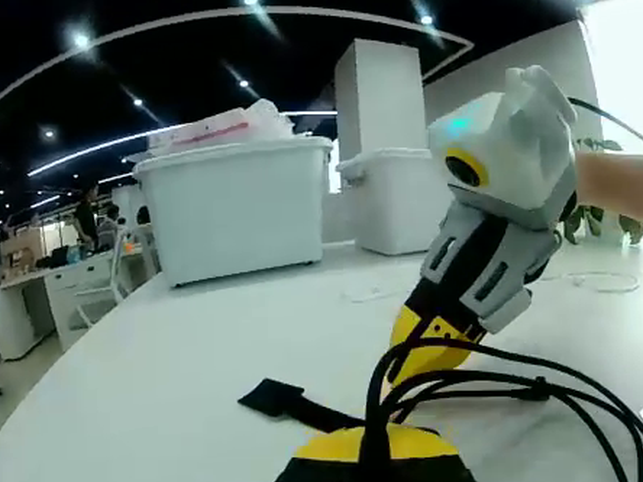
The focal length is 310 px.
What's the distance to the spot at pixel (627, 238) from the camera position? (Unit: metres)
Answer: roughly 0.583 m
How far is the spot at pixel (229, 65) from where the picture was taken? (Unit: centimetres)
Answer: roughly 340.1 cm
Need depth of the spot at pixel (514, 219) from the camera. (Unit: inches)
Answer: roughly 5.9 in
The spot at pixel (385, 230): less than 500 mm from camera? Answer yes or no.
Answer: no
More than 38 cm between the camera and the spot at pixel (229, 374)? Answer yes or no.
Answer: no
